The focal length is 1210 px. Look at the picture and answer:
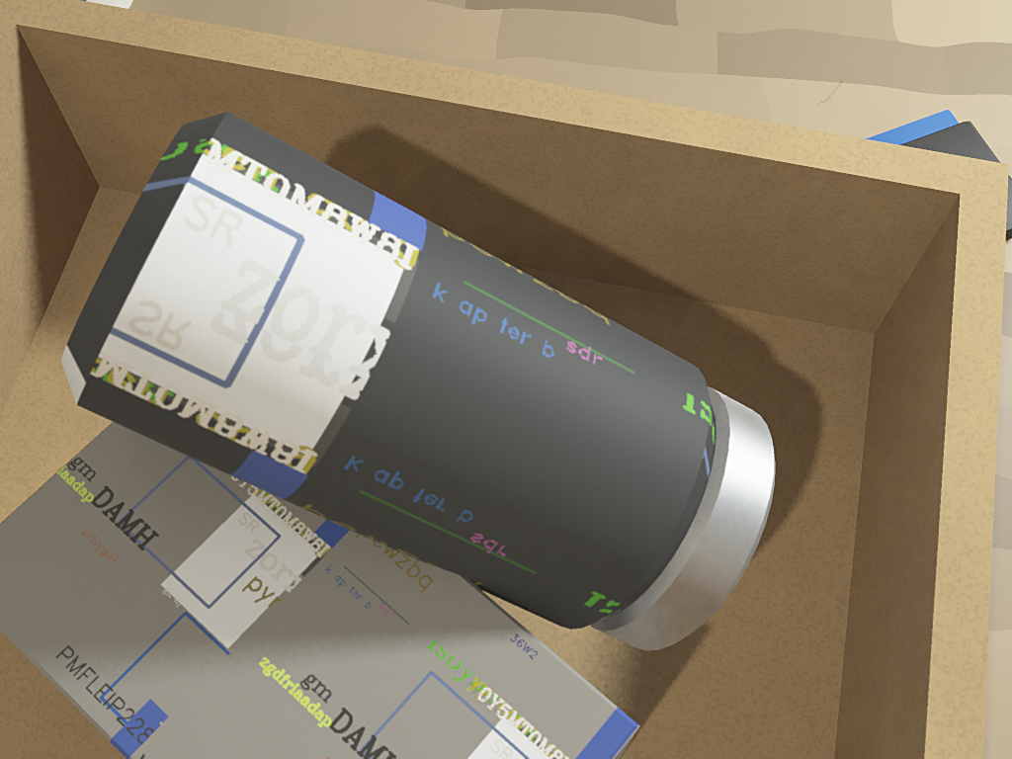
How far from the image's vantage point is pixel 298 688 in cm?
23.1

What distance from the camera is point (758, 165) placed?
294mm

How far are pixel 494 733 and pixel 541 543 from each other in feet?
0.122

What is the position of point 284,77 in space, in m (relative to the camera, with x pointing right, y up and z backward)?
(-0.056, 0.076, -0.303)

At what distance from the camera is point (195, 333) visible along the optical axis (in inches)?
8.08

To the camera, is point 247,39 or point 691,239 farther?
point 691,239

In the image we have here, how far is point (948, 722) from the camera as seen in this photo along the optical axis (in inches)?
9.24

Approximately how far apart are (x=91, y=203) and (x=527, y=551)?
0.689ft

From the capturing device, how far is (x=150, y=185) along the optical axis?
208 mm

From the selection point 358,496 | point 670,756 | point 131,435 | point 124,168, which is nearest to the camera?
point 358,496

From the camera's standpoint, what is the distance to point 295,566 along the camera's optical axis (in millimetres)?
242

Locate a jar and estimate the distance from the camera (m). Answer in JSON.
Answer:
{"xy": [419, 391], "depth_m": 0.215}

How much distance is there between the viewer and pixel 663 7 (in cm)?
40.9

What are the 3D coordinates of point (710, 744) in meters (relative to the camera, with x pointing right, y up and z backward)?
(0.051, -0.091, -0.302)

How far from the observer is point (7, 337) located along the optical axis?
334 millimetres

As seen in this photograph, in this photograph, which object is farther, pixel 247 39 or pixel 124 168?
pixel 124 168

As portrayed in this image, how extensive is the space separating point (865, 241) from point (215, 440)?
18.0cm

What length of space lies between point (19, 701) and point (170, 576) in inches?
3.77
